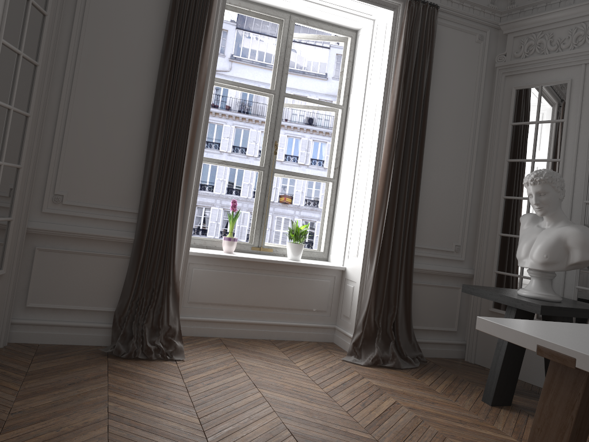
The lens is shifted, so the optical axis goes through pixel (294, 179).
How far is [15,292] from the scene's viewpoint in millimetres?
3356

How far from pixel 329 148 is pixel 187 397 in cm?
548

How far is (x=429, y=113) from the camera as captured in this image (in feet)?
15.2

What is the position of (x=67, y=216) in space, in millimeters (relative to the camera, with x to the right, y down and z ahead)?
(-1598, 260, 3570)

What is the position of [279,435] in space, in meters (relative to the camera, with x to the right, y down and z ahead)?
(-0.07, 1.28, 2.54)

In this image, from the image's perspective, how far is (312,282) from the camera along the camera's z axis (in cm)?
458

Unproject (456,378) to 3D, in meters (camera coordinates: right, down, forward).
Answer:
(1.27, 1.56, 3.98)

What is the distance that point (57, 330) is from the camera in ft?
11.5

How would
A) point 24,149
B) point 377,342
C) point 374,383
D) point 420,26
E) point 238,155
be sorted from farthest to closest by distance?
point 238,155 > point 420,26 > point 377,342 > point 374,383 > point 24,149

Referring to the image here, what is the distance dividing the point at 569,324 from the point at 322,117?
18.9 ft

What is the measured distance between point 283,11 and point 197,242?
7.62 ft

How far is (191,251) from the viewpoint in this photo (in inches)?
164

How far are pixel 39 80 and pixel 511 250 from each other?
12.9 feet

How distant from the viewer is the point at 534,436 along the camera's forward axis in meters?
2.07

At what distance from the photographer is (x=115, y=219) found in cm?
367

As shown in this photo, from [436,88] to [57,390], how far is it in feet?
12.3

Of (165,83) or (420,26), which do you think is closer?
(165,83)

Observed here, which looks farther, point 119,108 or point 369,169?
point 369,169

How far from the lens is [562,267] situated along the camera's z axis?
3.45 meters

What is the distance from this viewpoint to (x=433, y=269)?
455 centimetres

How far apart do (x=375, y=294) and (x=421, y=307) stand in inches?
22.1

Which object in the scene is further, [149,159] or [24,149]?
[149,159]

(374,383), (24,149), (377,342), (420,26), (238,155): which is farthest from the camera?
(238,155)
